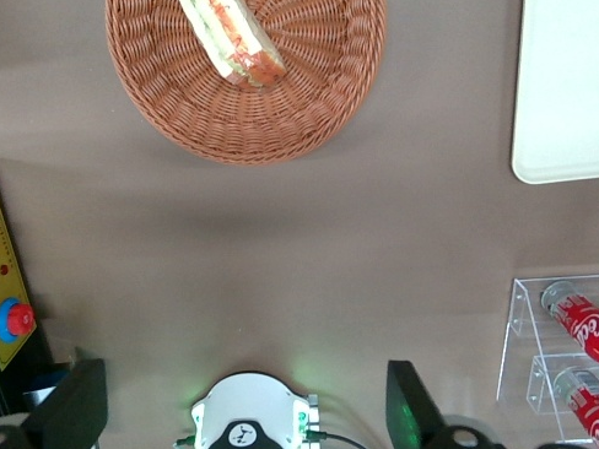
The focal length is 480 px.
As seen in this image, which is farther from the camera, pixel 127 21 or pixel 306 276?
pixel 306 276

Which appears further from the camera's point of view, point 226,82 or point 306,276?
point 306,276

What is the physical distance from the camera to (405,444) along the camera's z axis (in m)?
0.13

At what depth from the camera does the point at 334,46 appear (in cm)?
53.9

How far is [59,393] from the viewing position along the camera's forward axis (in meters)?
0.12

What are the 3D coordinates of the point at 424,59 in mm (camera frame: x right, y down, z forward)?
(147, -195, 562)

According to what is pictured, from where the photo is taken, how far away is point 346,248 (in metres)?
0.66

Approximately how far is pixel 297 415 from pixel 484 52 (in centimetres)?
57.3

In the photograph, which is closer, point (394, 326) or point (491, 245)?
point (491, 245)

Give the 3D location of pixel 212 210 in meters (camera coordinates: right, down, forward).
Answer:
(-0.116, -0.019, 0.634)

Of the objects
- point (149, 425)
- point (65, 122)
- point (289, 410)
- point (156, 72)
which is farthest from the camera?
point (149, 425)

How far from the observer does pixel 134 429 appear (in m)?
0.79

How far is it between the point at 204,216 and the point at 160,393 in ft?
1.06

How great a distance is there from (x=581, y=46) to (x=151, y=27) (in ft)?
1.63

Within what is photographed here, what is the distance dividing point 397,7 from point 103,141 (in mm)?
389

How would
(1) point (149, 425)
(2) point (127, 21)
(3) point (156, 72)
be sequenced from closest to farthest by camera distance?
(2) point (127, 21), (3) point (156, 72), (1) point (149, 425)

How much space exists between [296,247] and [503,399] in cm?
43.8

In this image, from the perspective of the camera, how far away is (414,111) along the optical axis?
23.09 inches

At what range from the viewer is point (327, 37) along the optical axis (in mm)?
535

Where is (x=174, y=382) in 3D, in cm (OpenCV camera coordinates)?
(-19.8, 25.0, 75.4)

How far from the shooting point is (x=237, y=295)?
0.69 meters

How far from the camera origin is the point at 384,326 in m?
0.72

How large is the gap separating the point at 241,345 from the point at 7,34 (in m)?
0.51
